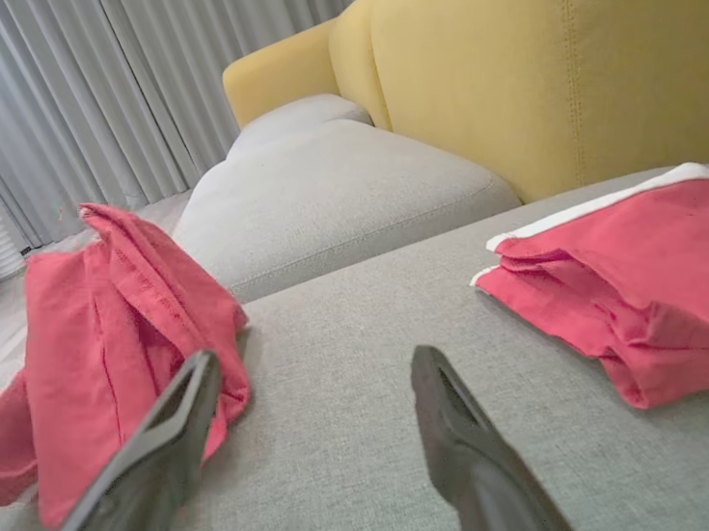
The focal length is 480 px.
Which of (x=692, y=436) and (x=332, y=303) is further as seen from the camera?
(x=332, y=303)

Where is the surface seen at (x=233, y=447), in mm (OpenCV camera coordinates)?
(-65, 99, 244)

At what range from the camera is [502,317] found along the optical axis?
290mm

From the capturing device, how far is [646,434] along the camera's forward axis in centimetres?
19.5

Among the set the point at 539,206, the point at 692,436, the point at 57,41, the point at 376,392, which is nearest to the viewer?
the point at 692,436

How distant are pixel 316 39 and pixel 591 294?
8.851 feet

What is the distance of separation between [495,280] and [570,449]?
0.12 m

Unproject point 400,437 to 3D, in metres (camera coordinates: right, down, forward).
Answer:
(0.023, 0.083, 0.224)

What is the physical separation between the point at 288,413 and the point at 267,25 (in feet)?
11.87

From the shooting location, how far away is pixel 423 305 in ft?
1.08

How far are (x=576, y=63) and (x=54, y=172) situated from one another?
152.23 inches

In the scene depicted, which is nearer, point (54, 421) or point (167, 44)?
point (54, 421)

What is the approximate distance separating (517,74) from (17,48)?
377.0 centimetres

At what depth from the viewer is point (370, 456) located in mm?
217

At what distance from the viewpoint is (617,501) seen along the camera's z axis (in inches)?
6.79

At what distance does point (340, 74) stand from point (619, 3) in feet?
6.72

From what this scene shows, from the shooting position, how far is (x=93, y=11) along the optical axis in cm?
318.8

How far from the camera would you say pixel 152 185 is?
3617mm

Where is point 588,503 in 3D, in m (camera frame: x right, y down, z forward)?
(0.088, 0.089, 0.175)

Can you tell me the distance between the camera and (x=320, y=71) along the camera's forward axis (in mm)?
2692

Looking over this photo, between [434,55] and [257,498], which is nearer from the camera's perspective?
[257,498]

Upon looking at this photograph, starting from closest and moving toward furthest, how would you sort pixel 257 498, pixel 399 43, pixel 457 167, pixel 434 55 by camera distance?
pixel 257 498, pixel 457 167, pixel 434 55, pixel 399 43

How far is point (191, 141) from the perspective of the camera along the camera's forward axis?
356.0 centimetres
